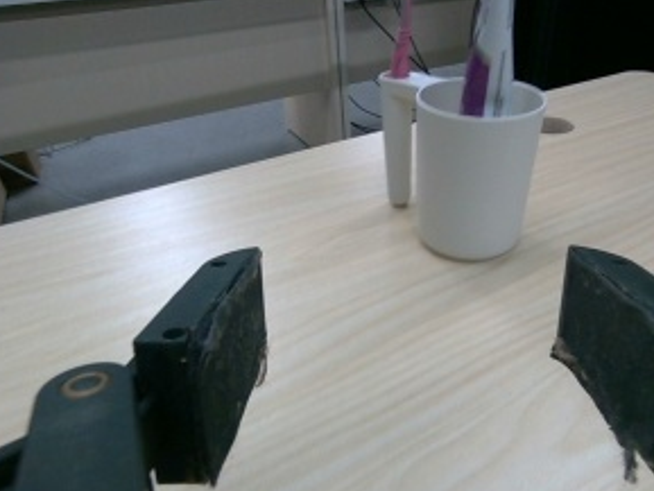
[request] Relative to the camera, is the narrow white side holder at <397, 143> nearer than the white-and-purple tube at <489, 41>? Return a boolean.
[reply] False
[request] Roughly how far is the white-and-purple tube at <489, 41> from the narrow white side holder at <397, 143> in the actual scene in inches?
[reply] 4.2 inches.
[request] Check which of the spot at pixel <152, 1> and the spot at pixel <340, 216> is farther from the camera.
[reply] The spot at pixel <152, 1>.
